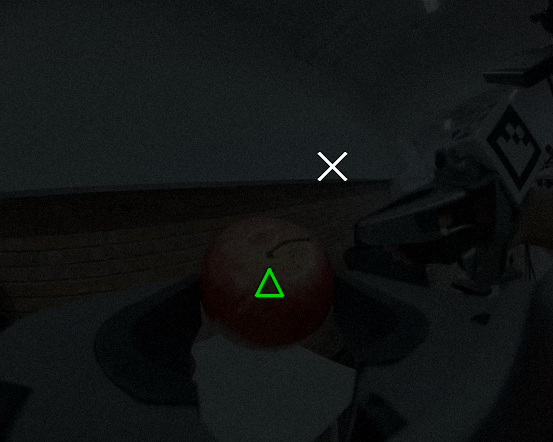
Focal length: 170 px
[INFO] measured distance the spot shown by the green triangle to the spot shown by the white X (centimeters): 133
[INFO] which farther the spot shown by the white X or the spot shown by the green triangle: spot shown by the white X
